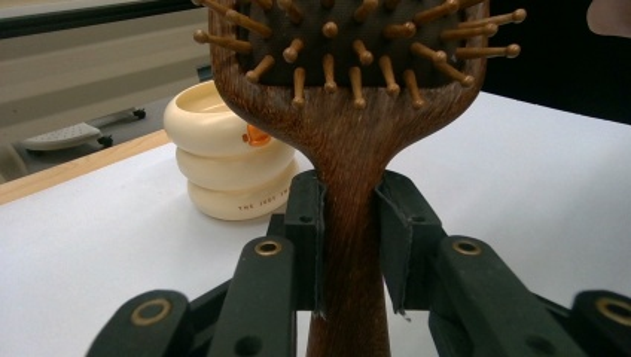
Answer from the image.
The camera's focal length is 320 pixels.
How far is the surface at [154, 107] beyond the surface at [252, 231] as seen from the camera? A rough figure will do. Around 1688 mm.
Depth comparison between the surface at [170, 188] and the surface at [337, 177]: which is farther? The surface at [170, 188].
What's the camera's distance to the surface at [588, 142]? A rough figure will do. Around 347 mm.
whether the surface at [133, 61] is farther from the viewer than the surface at [168, 237] Yep.
need distance the surface at [252, 231] to the surface at [337, 177]
A rough figure will do. Around 195 mm.
Say how far the surface at [588, 142] is from the surface at [168, 237]. A rough figure will do. Around 435 mm.
